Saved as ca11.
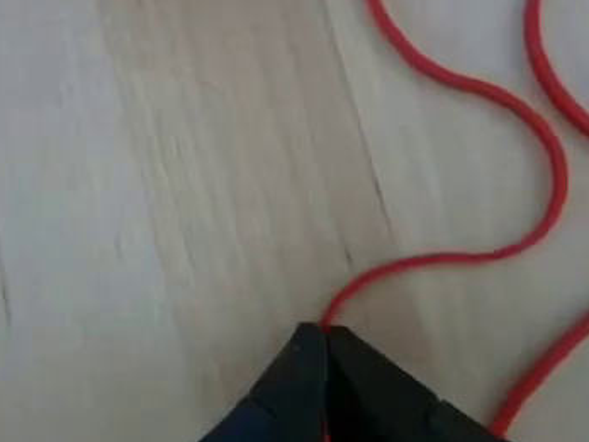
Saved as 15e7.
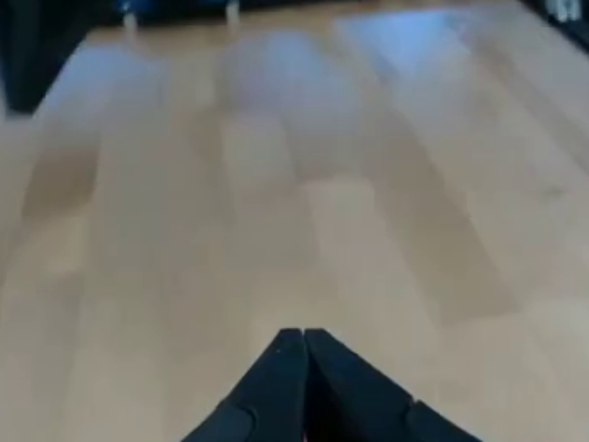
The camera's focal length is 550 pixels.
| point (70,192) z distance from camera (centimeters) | 36.9 |
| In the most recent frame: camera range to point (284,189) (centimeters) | 36.5 |
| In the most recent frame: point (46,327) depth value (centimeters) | 28.1 |
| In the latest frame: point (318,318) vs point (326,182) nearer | point (318,318) |
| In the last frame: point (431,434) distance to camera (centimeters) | 6.4 |
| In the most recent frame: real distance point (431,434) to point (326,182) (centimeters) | 30.9 |
